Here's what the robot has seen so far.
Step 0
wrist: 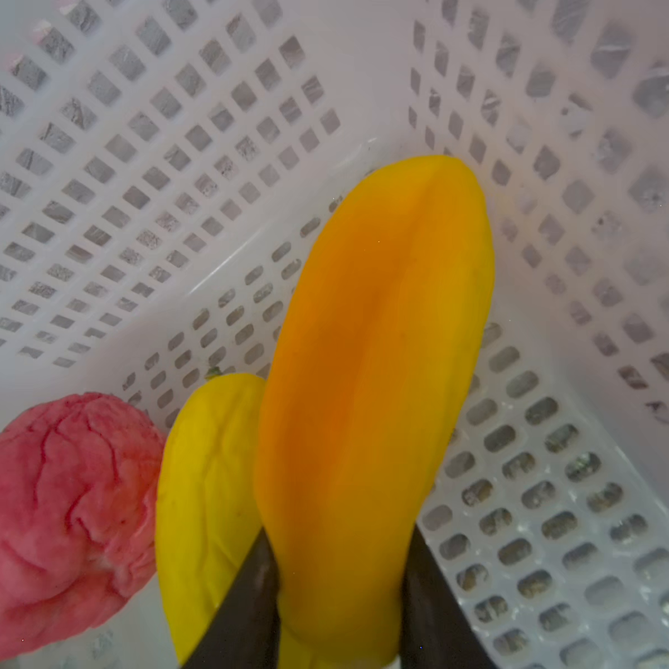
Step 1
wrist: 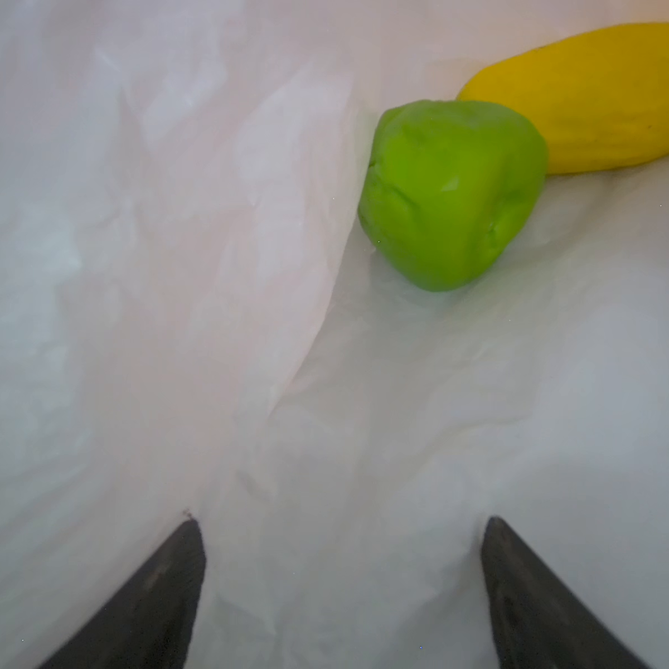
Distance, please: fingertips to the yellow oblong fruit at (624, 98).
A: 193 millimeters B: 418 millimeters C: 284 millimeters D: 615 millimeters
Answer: A
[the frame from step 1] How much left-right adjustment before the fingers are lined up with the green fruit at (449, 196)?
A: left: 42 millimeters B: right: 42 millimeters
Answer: B
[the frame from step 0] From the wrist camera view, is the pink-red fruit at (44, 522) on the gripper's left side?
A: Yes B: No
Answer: A
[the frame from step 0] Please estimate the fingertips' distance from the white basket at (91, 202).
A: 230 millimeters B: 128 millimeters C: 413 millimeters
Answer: B
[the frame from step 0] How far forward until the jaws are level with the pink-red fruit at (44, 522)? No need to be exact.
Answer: 12 millimeters
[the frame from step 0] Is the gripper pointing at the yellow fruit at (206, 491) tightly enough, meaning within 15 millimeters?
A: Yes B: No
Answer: B
